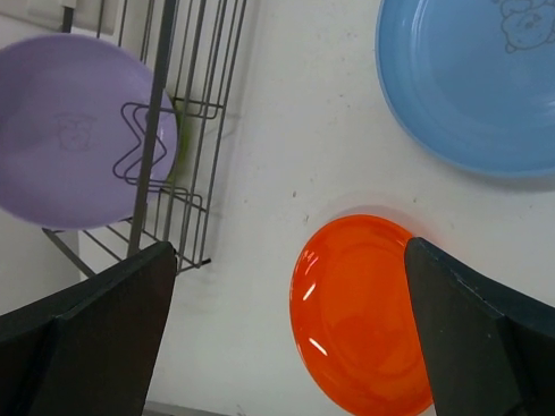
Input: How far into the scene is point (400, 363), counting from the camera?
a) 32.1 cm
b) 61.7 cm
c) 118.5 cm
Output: a
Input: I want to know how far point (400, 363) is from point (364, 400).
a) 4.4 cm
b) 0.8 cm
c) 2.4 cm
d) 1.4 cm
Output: a
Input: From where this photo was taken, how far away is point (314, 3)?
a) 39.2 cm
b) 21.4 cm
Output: a
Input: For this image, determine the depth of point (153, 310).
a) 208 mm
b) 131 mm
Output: b
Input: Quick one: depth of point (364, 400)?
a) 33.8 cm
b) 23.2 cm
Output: a
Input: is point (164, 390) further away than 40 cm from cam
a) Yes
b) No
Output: a
